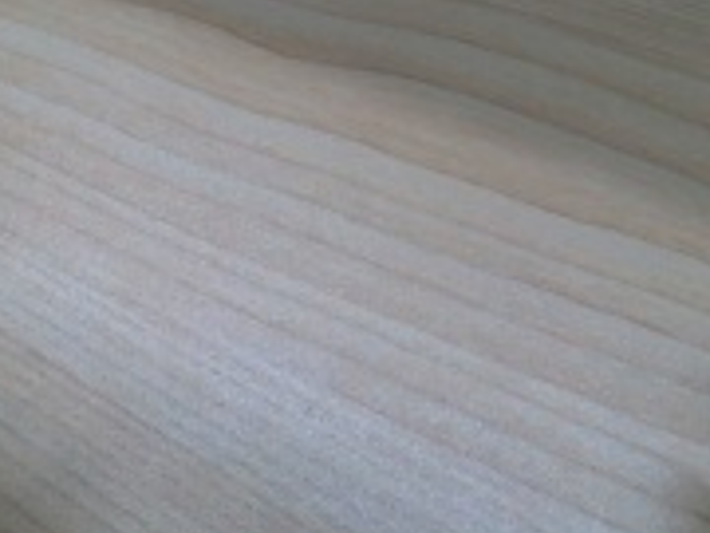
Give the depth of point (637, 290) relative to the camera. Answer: ~12.7 centimetres
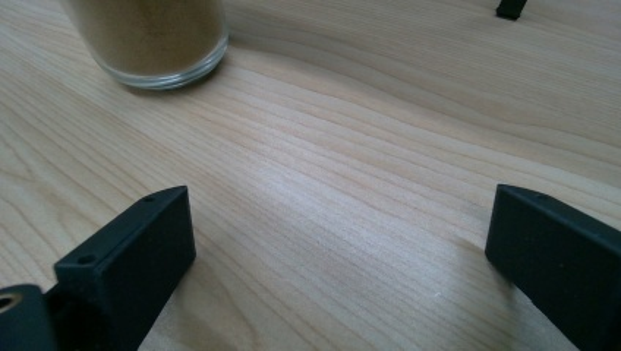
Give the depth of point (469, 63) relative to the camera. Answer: ~16.5 centimetres
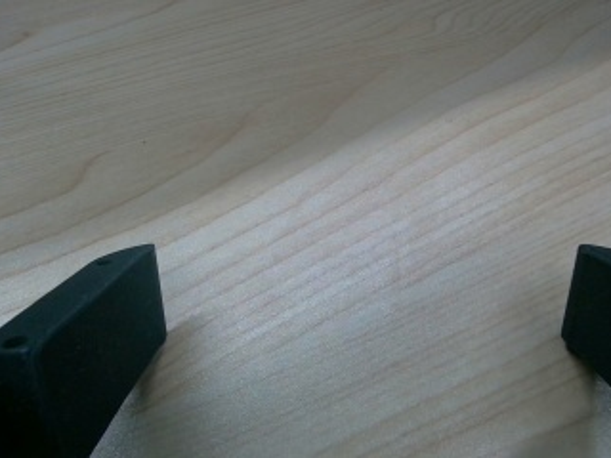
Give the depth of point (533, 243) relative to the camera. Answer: ~14.6 centimetres
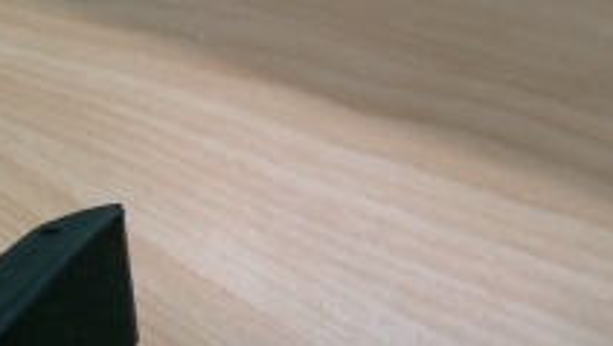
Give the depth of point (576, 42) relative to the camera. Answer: ~18.9 centimetres
